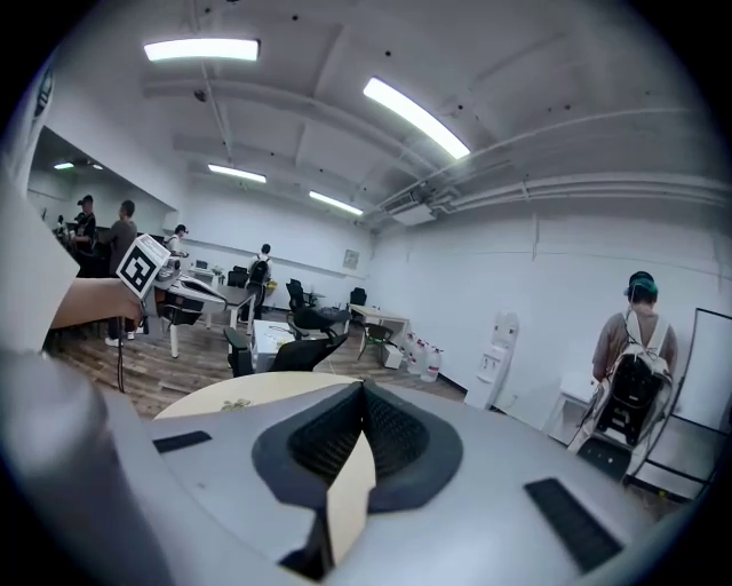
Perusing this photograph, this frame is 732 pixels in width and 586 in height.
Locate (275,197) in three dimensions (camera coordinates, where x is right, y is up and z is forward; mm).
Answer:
(-2330, 2537, 3811)

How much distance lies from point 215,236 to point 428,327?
5.261 m

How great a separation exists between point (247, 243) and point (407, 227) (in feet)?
13.197

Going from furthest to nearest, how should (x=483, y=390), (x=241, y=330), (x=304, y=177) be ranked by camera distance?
(x=304, y=177) > (x=241, y=330) > (x=483, y=390)

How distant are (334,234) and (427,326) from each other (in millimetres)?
3500

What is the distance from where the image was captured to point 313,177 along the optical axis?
3110mm

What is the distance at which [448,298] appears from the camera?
8.939ft

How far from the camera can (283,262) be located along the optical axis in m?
4.272

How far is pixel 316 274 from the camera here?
473.2 cm

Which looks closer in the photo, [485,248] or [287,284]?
[485,248]

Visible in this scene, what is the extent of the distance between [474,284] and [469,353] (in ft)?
3.349

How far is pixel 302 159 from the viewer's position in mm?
2769

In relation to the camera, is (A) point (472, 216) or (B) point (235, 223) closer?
(A) point (472, 216)

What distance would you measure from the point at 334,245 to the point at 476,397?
182.99 inches

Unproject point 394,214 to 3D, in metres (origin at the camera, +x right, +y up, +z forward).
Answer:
(0.593, 1.702, 3.399)

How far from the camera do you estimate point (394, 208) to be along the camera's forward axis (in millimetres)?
3213

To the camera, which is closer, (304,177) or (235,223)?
(304,177)

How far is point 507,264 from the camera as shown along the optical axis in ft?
6.412

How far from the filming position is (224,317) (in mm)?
2810

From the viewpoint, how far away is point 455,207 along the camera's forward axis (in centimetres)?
238.4

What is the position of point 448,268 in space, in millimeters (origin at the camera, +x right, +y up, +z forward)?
(1450, 480, 2826)

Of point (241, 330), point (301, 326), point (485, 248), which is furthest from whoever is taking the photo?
point (241, 330)

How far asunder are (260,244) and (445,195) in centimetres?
424.9
